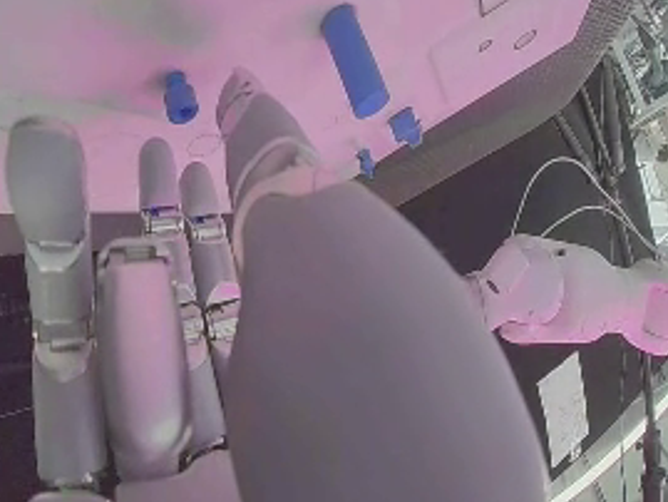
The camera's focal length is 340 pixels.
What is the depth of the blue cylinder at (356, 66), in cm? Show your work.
Actual size ~ 4.3 cm
Opposite edges: (333, 8), (374, 112)
Apparent size = sqrt((374 - 333)**2 + (112 - 8)**2) = 112 px
Distance = focal length * actual size / apparent size = 340 * 4.3 / 112 = 13.1 cm
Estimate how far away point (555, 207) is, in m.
0.686
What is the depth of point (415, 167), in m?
0.519
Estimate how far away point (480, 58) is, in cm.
23.1
